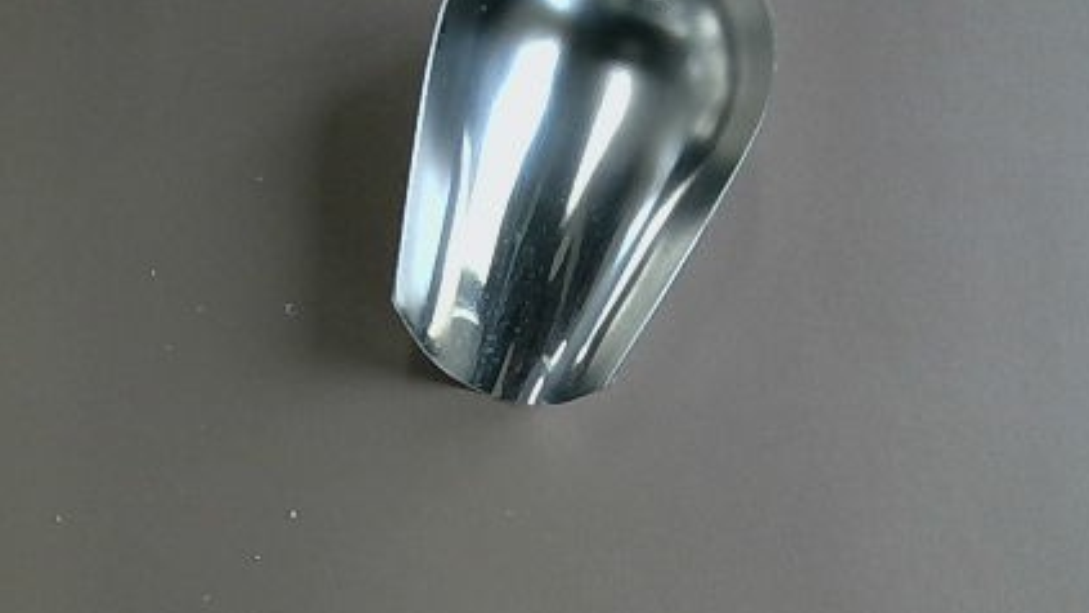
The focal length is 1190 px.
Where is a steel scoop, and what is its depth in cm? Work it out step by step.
Pixel: (598, 75)
Edge pixels: (431, 55), (757, 120)
Span in the image = √((757 - 431)² + (120 - 55)²) = 332 px
Actual span ≈ 9.5 cm
Depth = focal length · actual span / span in the image = 1190 · 9.5 / 332 = 34.1 cm
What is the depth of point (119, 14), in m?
0.382
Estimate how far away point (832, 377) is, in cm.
36.7
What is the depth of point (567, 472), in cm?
36.3
